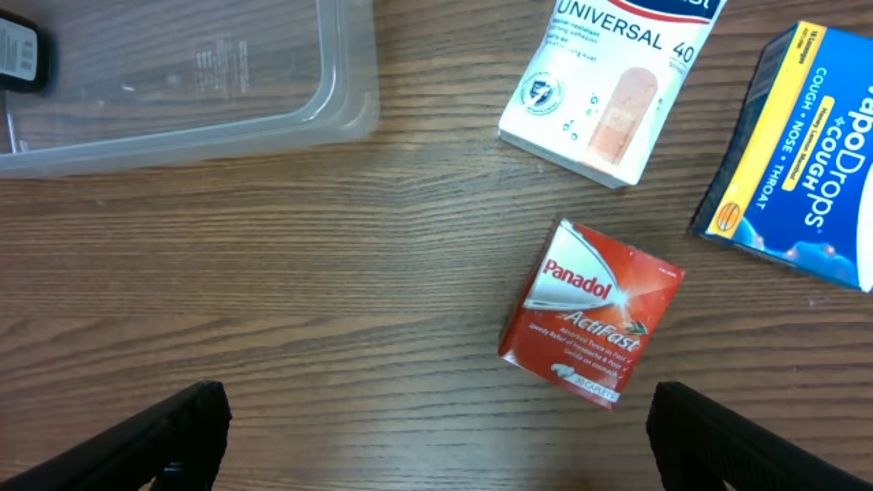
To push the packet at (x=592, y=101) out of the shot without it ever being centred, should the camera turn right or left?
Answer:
Left.
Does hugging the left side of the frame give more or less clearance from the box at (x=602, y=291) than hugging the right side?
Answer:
More.
